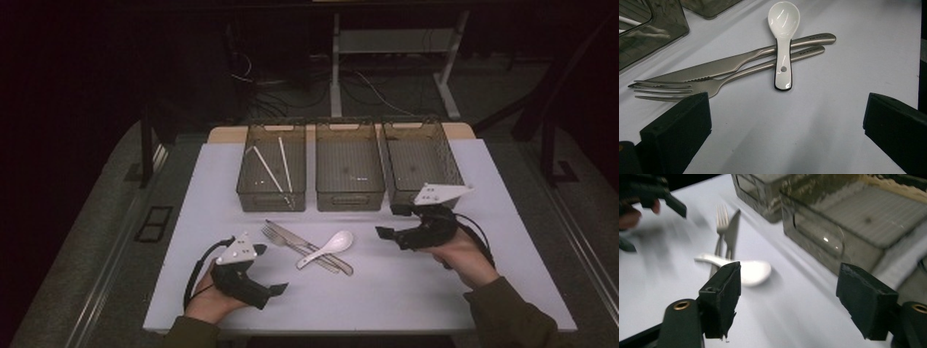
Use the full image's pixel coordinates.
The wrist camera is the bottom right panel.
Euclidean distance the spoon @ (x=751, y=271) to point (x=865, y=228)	197 mm
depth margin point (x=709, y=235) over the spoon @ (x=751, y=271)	81 mm
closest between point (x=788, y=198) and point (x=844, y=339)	point (x=844, y=339)
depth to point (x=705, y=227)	314 mm
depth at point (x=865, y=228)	261 mm
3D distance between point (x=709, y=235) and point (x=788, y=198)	169 mm
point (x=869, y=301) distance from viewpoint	71 mm
